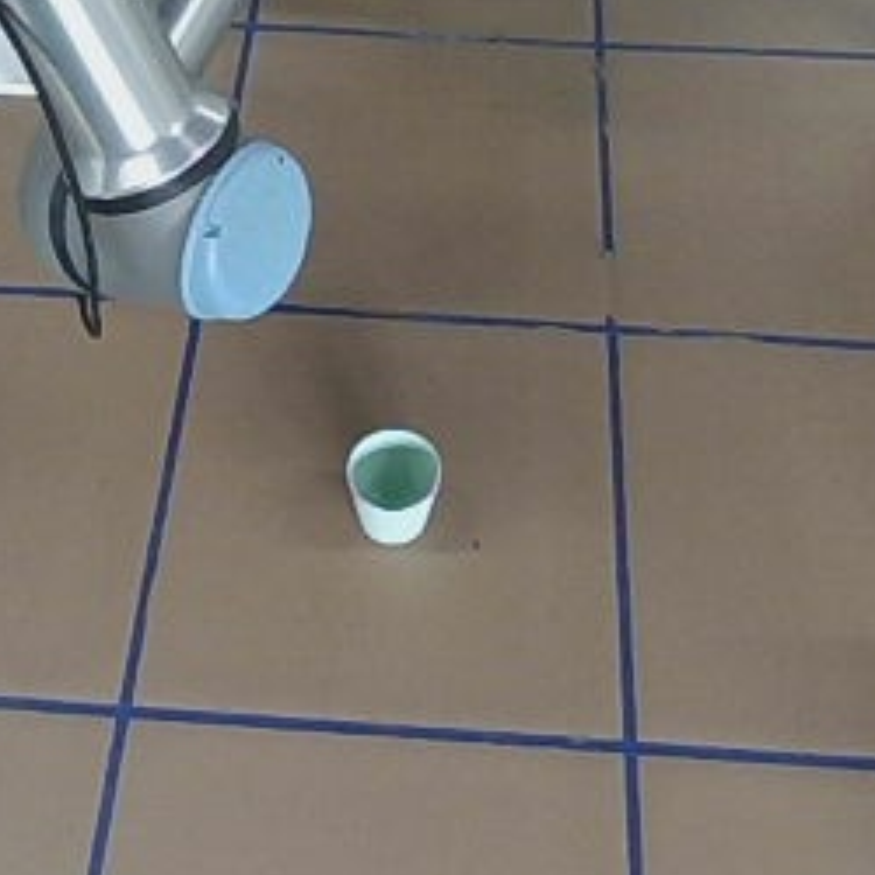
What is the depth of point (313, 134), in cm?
138.5
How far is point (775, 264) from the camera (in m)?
1.29
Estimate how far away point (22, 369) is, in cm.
120.6
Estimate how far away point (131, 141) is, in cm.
78.3
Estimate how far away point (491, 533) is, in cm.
111.1
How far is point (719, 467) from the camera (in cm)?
114.9
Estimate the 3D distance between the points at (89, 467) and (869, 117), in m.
0.91
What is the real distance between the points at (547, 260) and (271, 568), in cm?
42.5
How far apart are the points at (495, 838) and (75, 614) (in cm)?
38.3
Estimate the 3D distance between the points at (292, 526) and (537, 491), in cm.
21.6
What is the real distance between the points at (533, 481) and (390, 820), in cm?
31.9
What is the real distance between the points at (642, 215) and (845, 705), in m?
0.52
